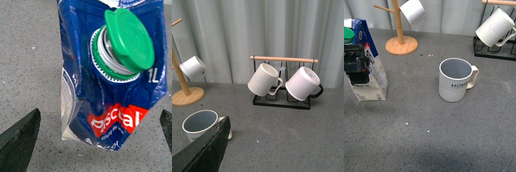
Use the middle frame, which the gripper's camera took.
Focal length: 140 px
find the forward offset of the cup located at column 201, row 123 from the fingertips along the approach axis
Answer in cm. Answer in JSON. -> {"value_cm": 21.2}
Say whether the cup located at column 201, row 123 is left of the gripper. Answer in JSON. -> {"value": true}
